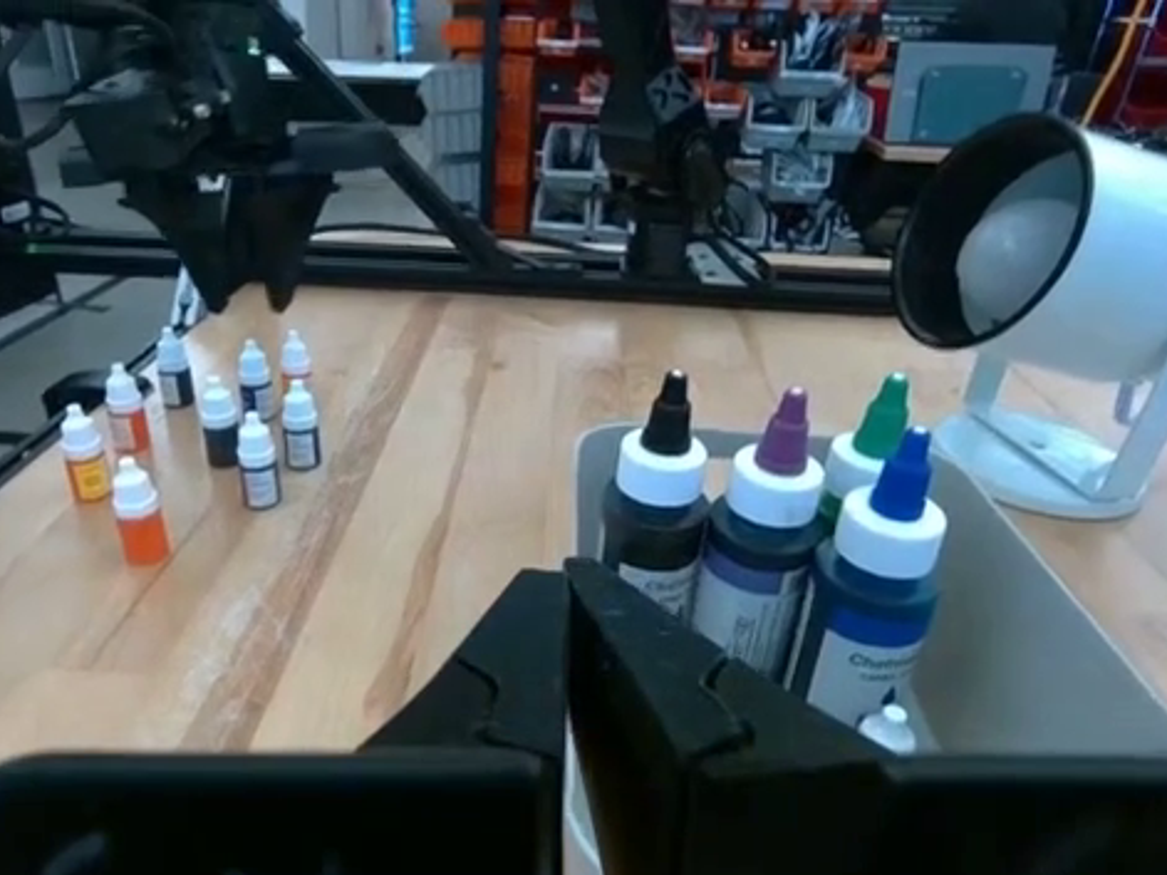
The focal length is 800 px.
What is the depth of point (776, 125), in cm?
204.9
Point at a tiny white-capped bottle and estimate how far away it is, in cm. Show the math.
Position in the image: (301, 420)
Edge pixels: (297, 380), (303, 469)
Size in pixels = sqrt((303 - 297)^2 + (469 - 380)^2) = 89 px
Physical size ≈ 4.7 cm
Depth = focal length * physical size / size in pixels = 800 * 4.7 / 89 = 42.2 cm
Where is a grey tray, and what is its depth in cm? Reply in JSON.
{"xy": [1029, 685], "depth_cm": 23.1}
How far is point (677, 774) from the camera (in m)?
0.06
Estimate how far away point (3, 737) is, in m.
0.27
